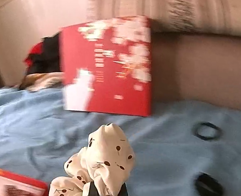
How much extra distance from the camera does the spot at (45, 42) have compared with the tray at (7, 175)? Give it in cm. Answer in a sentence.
Along the depth axis, the spot at (45, 42) lies beyond the tray at (7, 175) by 50.8 cm.
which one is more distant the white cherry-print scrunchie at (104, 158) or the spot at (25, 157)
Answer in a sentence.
Comparing how far the white cherry-print scrunchie at (104, 158) and the spot at (25, 157) are from the camera, the farther is the spot at (25, 157).
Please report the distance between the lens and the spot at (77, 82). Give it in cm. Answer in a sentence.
The range from the camera to the spot at (77, 82) is 49.1 cm.
